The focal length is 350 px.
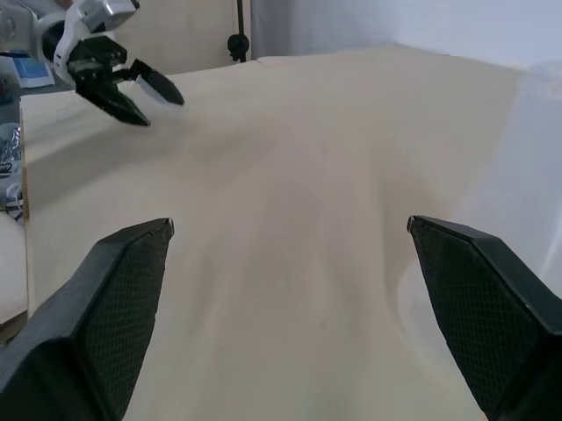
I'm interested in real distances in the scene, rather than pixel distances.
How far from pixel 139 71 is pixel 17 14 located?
11.1cm

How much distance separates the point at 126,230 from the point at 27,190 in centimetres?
28.4

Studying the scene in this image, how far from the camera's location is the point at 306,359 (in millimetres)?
170

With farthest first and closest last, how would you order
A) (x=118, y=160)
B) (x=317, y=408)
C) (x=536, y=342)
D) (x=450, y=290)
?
(x=118, y=160) > (x=317, y=408) > (x=450, y=290) > (x=536, y=342)

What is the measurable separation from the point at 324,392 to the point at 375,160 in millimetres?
242

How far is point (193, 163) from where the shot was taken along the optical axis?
34.2cm

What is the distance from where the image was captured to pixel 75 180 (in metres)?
0.319

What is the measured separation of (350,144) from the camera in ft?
1.234

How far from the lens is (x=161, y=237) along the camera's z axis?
3.70 inches

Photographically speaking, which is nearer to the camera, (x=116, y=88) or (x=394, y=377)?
(x=394, y=377)

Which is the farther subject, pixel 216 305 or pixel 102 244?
pixel 216 305

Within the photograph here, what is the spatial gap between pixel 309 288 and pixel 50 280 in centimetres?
16.1

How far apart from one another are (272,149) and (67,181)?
0.649 ft

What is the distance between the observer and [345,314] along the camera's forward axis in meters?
0.193

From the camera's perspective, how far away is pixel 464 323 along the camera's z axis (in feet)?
0.243

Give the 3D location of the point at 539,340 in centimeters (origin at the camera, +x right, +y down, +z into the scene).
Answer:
(4.3, 2.2, 5.6)

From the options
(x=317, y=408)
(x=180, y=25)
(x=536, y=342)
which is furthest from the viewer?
(x=180, y=25)

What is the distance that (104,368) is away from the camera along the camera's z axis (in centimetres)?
6.1

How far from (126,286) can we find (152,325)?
1.9 centimetres

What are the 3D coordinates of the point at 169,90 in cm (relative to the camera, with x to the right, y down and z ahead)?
(-11.9, -13.4, 38.8)

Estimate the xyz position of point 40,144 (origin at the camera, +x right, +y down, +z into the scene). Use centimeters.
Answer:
(-25.9, -7.3, 37.9)

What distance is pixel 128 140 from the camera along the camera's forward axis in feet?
1.252

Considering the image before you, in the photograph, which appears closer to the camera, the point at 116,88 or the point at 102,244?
the point at 102,244
